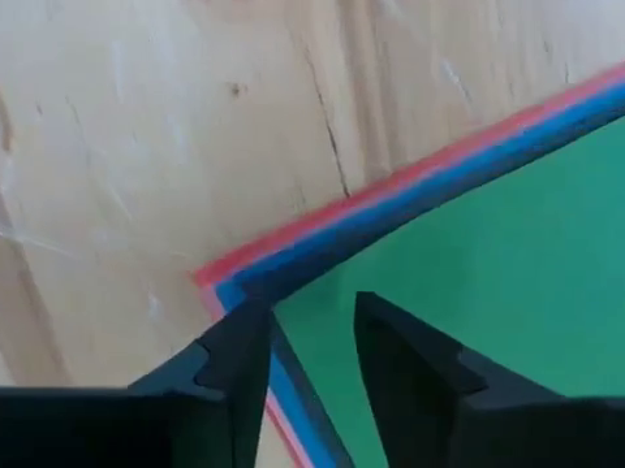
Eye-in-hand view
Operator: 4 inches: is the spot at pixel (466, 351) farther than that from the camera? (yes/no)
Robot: No.
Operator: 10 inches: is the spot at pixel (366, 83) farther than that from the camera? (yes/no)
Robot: No.
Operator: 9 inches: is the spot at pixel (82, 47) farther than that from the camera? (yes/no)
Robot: No.
